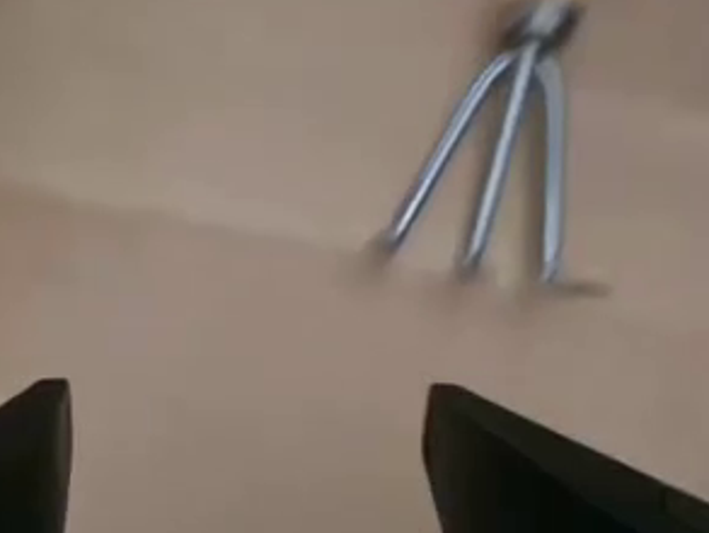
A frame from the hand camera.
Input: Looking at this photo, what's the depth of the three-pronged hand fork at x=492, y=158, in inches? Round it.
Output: 7
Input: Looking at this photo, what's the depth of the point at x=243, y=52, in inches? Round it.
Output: 7
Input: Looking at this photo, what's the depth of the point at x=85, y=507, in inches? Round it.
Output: 6
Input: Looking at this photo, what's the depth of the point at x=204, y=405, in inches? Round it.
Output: 6
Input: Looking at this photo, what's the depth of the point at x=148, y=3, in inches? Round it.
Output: 7
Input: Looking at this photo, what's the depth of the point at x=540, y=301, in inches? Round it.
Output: 7
